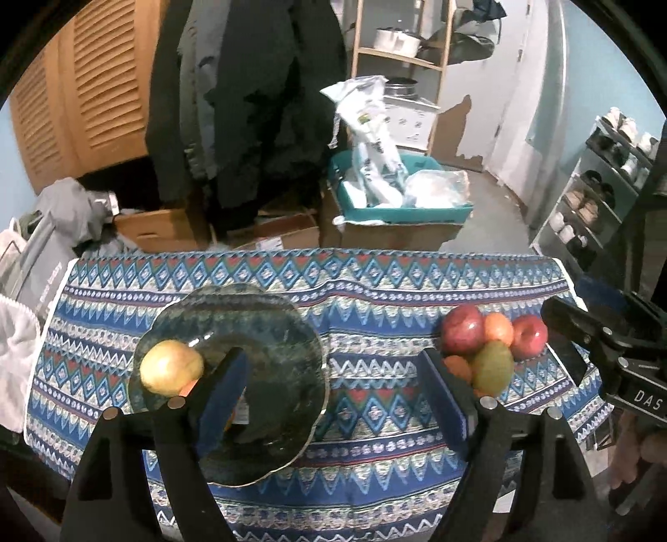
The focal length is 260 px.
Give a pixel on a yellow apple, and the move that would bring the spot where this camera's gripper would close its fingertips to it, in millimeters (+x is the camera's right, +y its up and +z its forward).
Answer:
(171, 372), offset (-175, -66, 97)

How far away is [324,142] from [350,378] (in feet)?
1.714

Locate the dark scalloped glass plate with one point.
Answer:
(267, 321)

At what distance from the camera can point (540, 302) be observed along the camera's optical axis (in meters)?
0.399

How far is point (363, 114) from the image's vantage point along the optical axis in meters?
0.459

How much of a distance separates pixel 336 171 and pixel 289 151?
0.425 feet

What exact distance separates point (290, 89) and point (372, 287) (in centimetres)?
47.0

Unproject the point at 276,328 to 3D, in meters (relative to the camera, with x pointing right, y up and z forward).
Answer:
(-0.069, -0.059, 0.310)

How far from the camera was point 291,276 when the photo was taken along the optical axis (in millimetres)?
372

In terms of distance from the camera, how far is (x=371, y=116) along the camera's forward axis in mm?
546

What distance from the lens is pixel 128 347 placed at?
28.3 cm

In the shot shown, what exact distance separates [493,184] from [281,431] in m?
2.027

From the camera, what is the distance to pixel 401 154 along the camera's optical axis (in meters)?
0.704

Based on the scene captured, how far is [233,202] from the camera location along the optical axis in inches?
21.43

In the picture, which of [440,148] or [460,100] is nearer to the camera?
[460,100]

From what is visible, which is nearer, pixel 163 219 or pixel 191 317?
pixel 191 317

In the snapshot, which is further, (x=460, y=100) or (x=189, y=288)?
(x=460, y=100)

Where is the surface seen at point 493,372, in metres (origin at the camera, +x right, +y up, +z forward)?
(0.200, -0.113, 0.255)

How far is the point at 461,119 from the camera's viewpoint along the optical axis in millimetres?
1322
